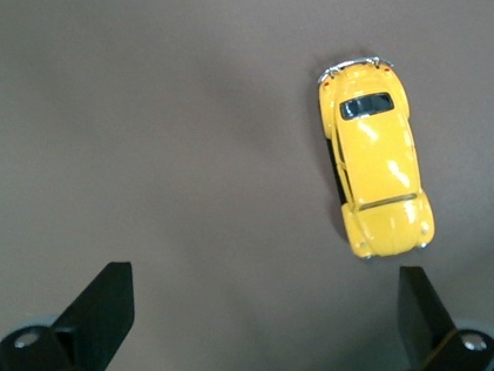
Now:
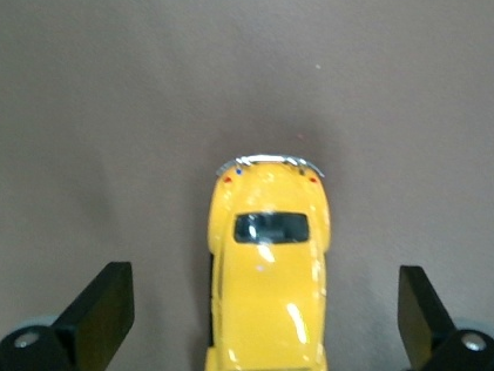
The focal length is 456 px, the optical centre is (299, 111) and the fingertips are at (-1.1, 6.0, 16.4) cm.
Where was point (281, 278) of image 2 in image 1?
[380, 137]
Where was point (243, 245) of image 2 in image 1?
[349, 121]
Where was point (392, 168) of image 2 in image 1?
[444, 48]
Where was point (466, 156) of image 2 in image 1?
out of view
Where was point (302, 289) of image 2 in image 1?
[396, 141]
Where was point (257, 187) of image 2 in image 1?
[348, 83]
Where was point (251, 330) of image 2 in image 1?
[367, 176]
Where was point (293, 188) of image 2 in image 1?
[374, 77]
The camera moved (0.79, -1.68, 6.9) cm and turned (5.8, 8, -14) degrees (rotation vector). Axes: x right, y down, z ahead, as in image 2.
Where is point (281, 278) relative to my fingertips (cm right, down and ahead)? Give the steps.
In image 1: (380, 137)
Lens distortion: small
With the camera's turn undone = (380, 137) rotated by (-5.8, -8, 14) degrees = (302, 194)
Parallax in y = 194 - 278 = -84 px
Pixels from centre = 194 - 111 = 83 px
Depth = (focal length · move down - pixels from centre · move ahead) / parallax = (456 · (-1.68) - 83 · 6.9) / (-84) = (-766.08 - 572.7) / (-84) = -1338.78 / (-84) = 15.9 cm
Right of the camera = (x - centre x) · depth / focal length = (281 - 299) · 15.9 / 456 = -0.6 cm
Down from the camera = (y - centre y) · depth / focal length = (278 - 111) · 15.9 / 456 = 5.8 cm
From the fingertips = (right, down, depth) - fingertips = (-0.6, 5.8, 15.9) - (-1.1, 6.0, 16.4) = (0.5, -0.2, -0.5) cm
Would the fingertips close on that exact spot? yes
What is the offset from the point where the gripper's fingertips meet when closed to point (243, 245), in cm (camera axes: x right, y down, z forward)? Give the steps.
In image 1: (349, 121)
Lens distortion: small
With the camera's turn undone = (349, 121) rotated by (-5.8, -8, 14) degrees = (276, 171)
Parallax in y = 171 - 245 = -74 px
Pixels from centre = 171 - 111 = 60 px
Depth = (focal length · move down - pixels from centre · move ahead) / parallax = (456 · (-1.68) - 60 · 6.9) / (-74) = (-766.08 - 414) / (-74) = -1180.08 / (-74) = 15.9 cm
Right of the camera = (x - centre x) · depth / focal length = (243 - 299) · 15.9 / 456 = -2.0 cm
Down from the camera = (y - centre y) · depth / focal length = (245 - 111) · 15.9 / 456 = 4.7 cm
From the fingertips = (right, down, depth) - fingertips = (-2.0, 4.7, 15.9) - (-1.1, 6.0, 16.4) = (-0.9, -1.3, -0.5) cm
Would the fingertips close on that exact spot? maybe
